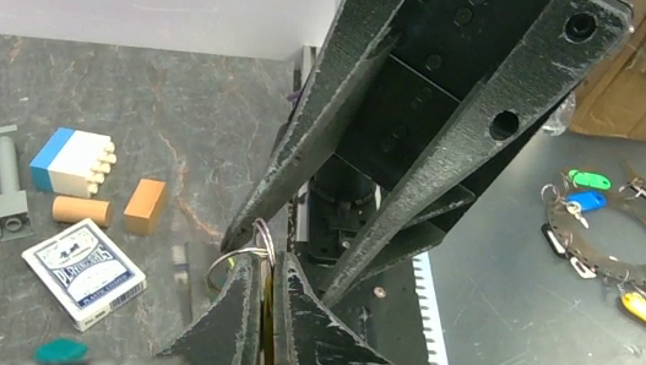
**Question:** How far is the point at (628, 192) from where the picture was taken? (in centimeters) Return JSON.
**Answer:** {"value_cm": 63.4}

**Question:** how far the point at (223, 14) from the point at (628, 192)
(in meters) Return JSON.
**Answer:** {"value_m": 0.561}

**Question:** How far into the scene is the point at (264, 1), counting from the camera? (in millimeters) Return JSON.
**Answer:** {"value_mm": 741}

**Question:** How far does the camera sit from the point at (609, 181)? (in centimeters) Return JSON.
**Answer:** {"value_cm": 64.8}

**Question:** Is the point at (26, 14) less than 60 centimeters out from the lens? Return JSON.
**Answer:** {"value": false}

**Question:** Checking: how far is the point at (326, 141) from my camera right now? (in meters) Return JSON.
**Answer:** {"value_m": 0.184}

